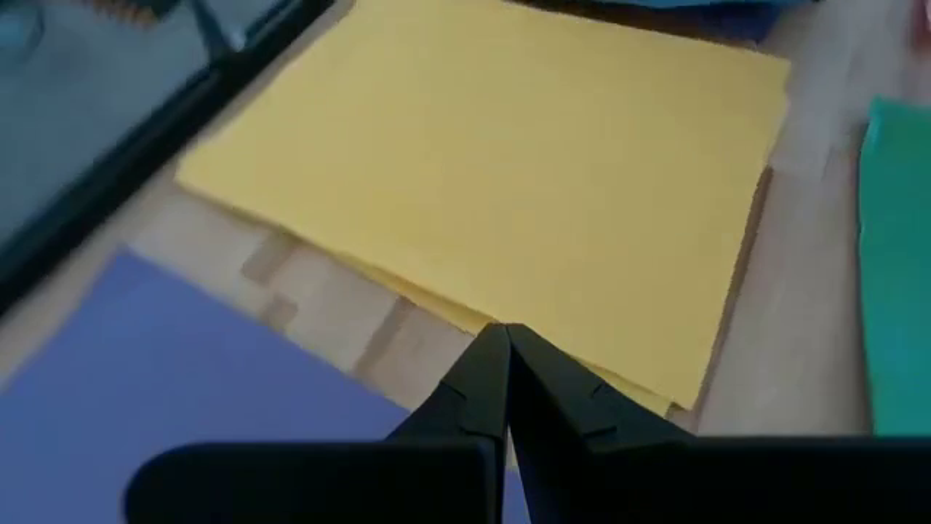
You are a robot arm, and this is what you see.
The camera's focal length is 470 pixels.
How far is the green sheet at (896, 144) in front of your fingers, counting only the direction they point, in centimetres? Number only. 19.2
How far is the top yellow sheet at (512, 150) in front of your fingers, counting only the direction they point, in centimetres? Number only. 20.4
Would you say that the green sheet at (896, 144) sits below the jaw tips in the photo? no
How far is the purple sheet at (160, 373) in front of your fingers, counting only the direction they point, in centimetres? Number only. 10.4
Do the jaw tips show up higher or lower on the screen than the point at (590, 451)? higher
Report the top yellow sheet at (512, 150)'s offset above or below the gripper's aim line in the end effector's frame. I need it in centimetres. up: 2.3
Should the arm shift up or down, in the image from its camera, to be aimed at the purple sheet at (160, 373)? down
